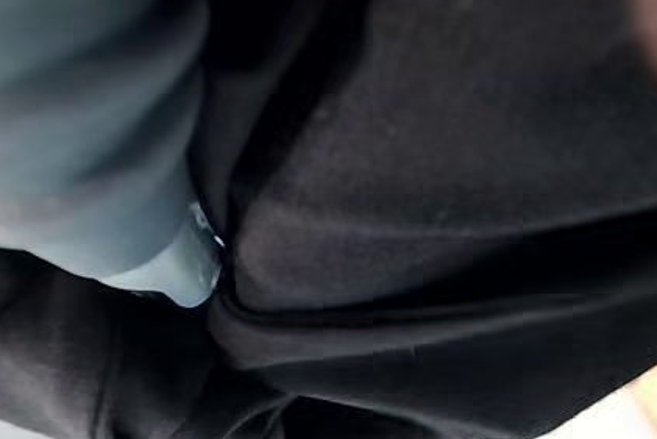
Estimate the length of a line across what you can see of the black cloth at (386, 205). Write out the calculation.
Actual size ≈ 13.4 cm
Edges: (13, 423), (646, 55)
Size in pixels = √((646 − 13)² + (423 − 55)²) = 732 px
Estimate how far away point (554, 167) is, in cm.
6.4
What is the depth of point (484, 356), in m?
0.094
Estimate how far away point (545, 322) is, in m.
0.085
